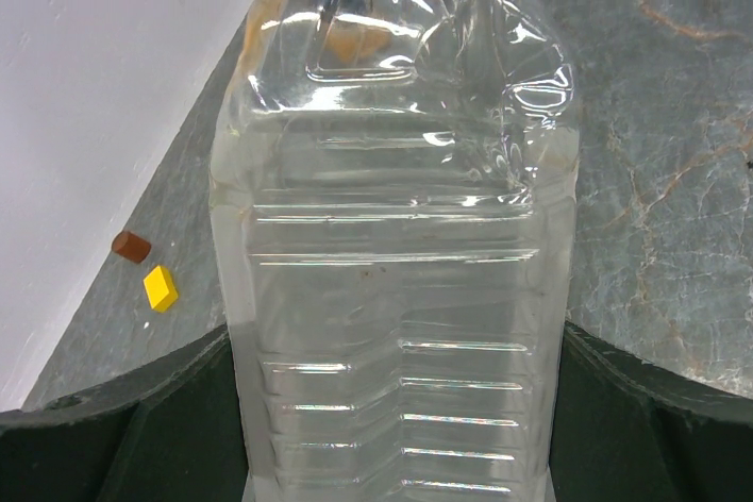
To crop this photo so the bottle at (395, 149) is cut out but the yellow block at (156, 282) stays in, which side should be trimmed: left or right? right
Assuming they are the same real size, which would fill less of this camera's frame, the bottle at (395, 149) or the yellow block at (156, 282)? the yellow block
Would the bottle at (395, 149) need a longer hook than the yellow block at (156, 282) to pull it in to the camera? no
